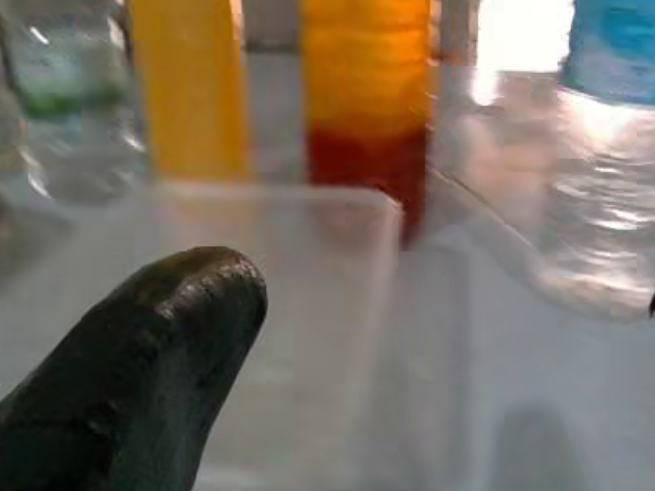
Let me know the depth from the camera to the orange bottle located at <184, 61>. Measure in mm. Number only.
328
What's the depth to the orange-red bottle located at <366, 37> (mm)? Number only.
289
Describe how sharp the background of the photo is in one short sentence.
The background is blurry and out of focus.
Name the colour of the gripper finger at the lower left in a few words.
Black or very dark grey
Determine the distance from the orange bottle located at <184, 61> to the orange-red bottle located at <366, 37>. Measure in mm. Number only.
93
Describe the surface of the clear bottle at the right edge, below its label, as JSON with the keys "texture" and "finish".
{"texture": "horizontal ridges", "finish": "shiny and transparent"}
